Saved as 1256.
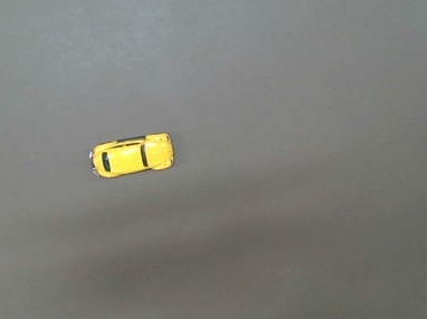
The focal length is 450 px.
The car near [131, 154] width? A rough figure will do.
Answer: approx. 0.04 m
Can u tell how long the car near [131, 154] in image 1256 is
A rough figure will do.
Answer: approx. 0.11 m
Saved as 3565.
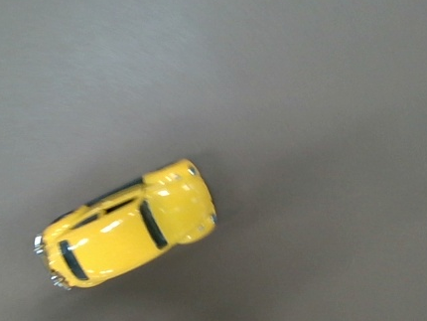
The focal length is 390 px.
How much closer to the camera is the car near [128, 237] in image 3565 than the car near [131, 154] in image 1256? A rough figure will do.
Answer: 0.36 m
